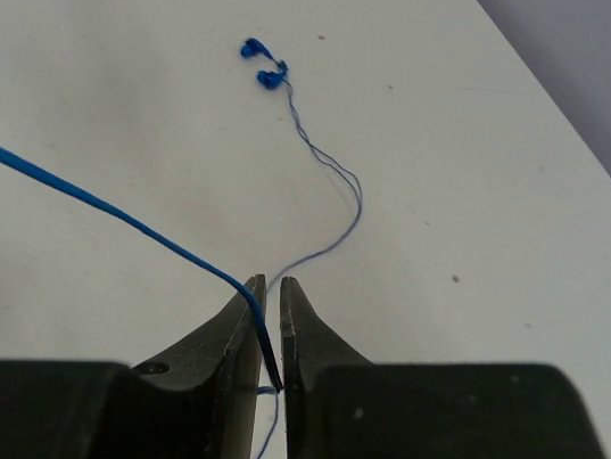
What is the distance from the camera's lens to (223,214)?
387 mm

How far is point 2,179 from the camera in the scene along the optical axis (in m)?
0.37

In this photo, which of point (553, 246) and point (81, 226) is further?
point (553, 246)

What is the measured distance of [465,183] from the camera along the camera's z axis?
43.6cm

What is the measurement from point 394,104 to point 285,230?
0.18 metres

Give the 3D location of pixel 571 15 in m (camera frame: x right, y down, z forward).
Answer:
(0.264, -0.212, 0.450)

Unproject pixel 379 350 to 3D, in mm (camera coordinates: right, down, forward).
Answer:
(60, 98, 363)

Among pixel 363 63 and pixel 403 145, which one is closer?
pixel 403 145

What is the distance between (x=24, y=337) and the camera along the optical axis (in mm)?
325

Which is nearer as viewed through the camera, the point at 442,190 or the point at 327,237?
the point at 327,237

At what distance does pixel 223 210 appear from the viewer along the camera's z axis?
0.39m

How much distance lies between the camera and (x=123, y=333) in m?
0.34

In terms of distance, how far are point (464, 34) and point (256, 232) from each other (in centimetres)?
33.9

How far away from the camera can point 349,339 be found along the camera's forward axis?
1.190 ft

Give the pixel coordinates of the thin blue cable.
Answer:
(98,204)

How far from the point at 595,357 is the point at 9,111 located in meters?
0.56

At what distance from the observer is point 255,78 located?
1.464 ft

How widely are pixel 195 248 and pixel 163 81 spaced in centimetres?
17.5
